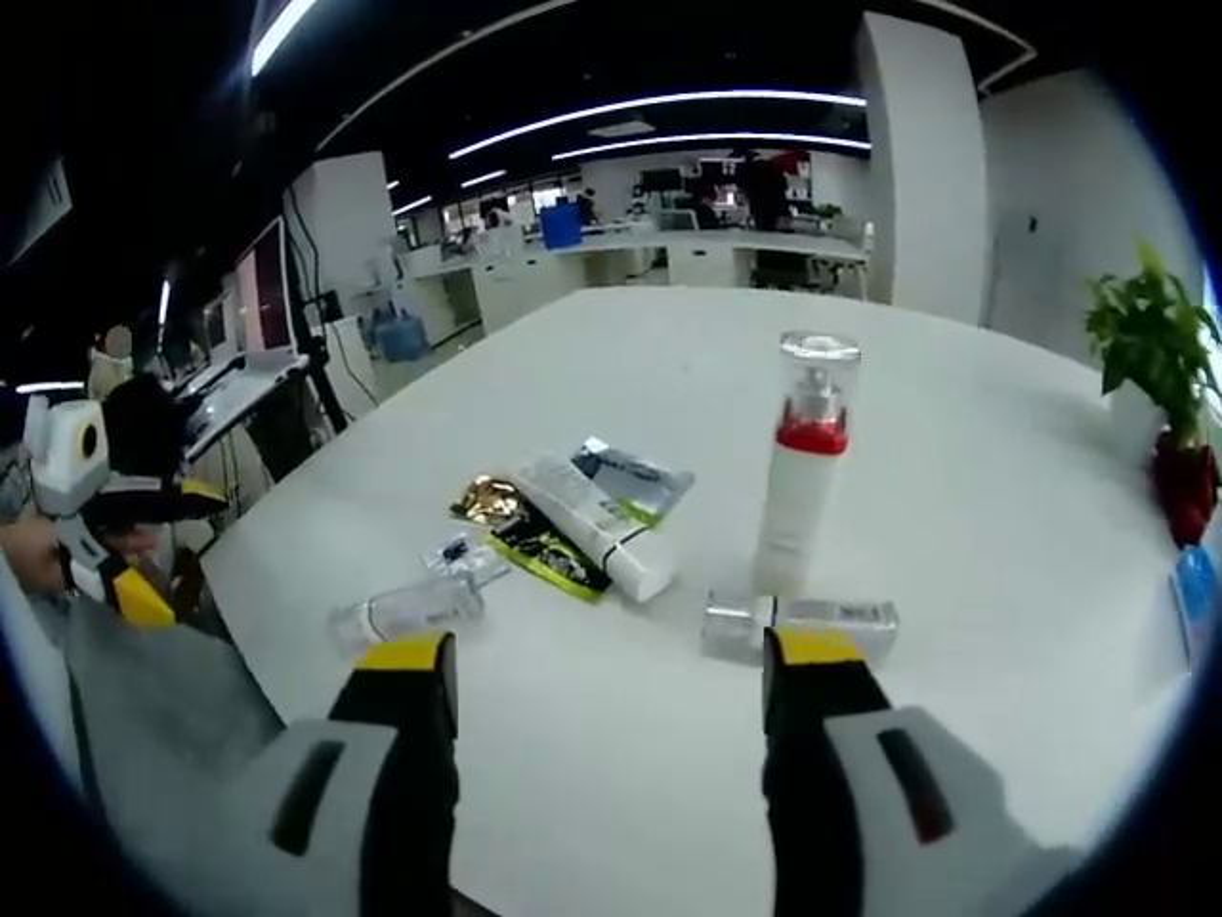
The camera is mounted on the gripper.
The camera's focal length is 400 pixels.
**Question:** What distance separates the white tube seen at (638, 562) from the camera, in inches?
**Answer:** 9.8 in.

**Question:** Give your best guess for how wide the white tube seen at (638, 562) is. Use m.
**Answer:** 0.041 m.

